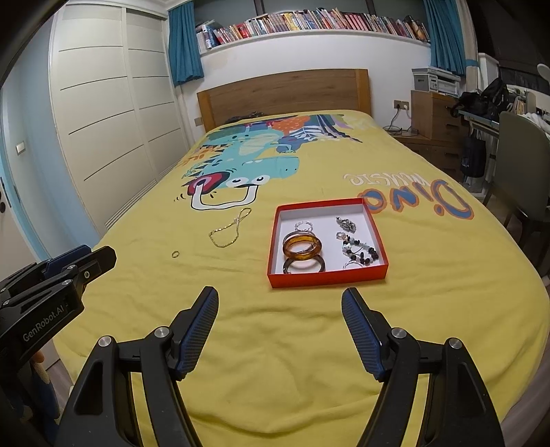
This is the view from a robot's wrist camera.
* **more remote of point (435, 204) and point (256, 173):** Point (256, 173).
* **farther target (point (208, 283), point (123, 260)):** Point (123, 260).
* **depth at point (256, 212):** 55.4 cm.
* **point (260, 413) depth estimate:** 19.3 cm.
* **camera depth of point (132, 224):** 68.7 cm.
